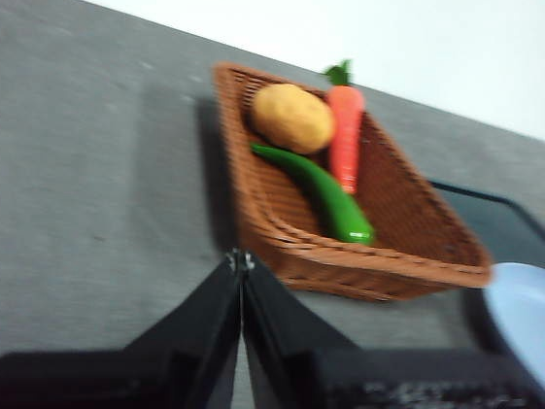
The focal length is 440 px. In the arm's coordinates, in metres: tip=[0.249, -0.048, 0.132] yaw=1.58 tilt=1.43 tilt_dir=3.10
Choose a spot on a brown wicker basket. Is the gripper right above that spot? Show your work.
Brown wicker basket: at (409, 263)
Where the gripper would land: below the image
Error right in the image ≈ 0.133 m
Error up in the image ≈ 0.114 m
Image right, in the arm's axes = (cos(yaw), sin(yaw)) = (cos(1.58), sin(1.58)) = (-0.009, 1.000)
Image up, in the arm's axes = (-sin(yaw), cos(yaw)) = (-1.000, -0.009)
Move = error right × image right + error up × image up = 0.133 × (-0.009, 1.000) + 0.114 × (-1.000, -0.009) = (-0.115, 0.132) m
Goal = tip + move = (0.249, -0.048) + (-0.115, 0.132) = (0.134, 0.084) m
Length of the move = √((-0.115)² + 0.132²) = 0.175 m
Lined up (within 0.02 m)? 0.175 ≥ 0.02, so no
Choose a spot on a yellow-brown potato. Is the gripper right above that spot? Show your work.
Yellow-brown potato: at (290, 117)
Where the gripper would land: below the image
Error right in the image ≈ 0.075 m
Error up in the image ≈ 0.318 m
Image right, in the arm's axes = (cos(yaw), sin(yaw)) = (cos(1.58), sin(1.58)) = (-0.009, 1.000)
Image up, in the arm's axes = (-sin(yaw), cos(yaw)) = (-1.000, -0.009)
Move = error right × image right + error up × image up = 0.075 × (-0.009, 1.000) + 0.318 × (-1.000, -0.009) = (-0.319, 0.072) m
Goal = tip + move = (0.249, -0.048) + (-0.319, 0.072) = (-0.070, 0.024) m
Length of the move = √((-0.319)² + 0.072²) = 0.327 m
Lined up (within 0.02 m)? 0.327 ≥ 0.02, so no
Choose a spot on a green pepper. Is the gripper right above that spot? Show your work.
Green pepper: at (322, 193)
Where the gripper would land: below the image
Error right in the image ≈ 0.105 m
Error up in the image ≈ 0.221 m
Image right, in the arm's axes = (cos(yaw), sin(yaw)) = (cos(1.58), sin(1.58)) = (-0.009, 1.000)
Image up, in the arm's axes = (-sin(yaw), cos(yaw)) = (-1.000, -0.009)
Move = error right × image right + error up × image up = 0.105 × (-0.009, 1.000) + 0.221 × (-1.000, -0.009) = (-0.222, 0.103) m
Goal = tip + move = (0.249, -0.048) + (-0.222, 0.103) = (0.027, 0.055) m
Length of the move = √((-0.222)² + 0.103²) = 0.245 m
Lined up (within 0.02 m)? 0.245 ≥ 0.02, so no
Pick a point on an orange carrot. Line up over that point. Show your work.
Orange carrot: at (345, 134)
Where the gripper would land: below the image
Error right in the image ≈ 0.137 m
Error up in the image ≈ 0.321 m
Image right, in the arm's axes = (cos(yaw), sin(yaw)) = (cos(1.58), sin(1.58)) = (-0.009, 1.000)
Image up, in the arm's axes = (-sin(yaw), cos(yaw)) = (-1.000, -0.009)
Move = error right × image right + error up × image up = 0.137 × (-0.009, 1.000) + 0.321 × (-1.000, -0.009) = (-0.322, 0.134) m
Goal = tip + move = (0.249, -0.048) + (-0.322, 0.134) = (-0.073, 0.086) m
Length of the move = √((-0.322)² + 0.134²) = 0.349 m
Lined up to begin with (within 0.02 m)? 0.349 ≥ 0.02, so no
